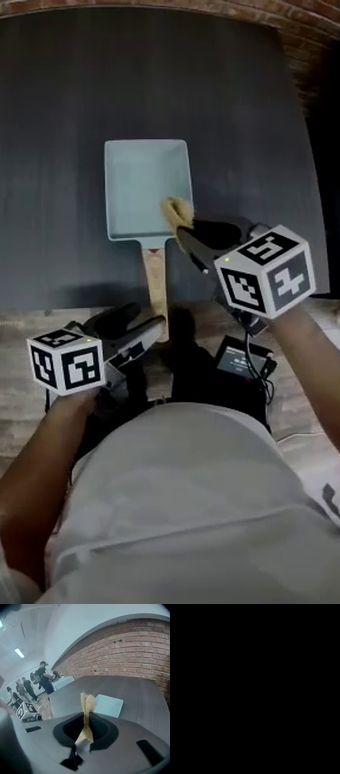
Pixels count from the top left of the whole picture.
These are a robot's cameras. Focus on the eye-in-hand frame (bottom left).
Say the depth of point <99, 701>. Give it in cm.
approximately 32.5 centimeters
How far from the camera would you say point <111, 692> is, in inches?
approximately 14.4 inches
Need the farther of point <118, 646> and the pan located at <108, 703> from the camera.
point <118, 646>
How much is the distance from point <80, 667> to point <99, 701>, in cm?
approximately 93.9 centimeters
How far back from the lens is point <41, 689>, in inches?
approximately 137.9 inches
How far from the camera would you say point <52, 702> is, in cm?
approximately 47.8 centimeters
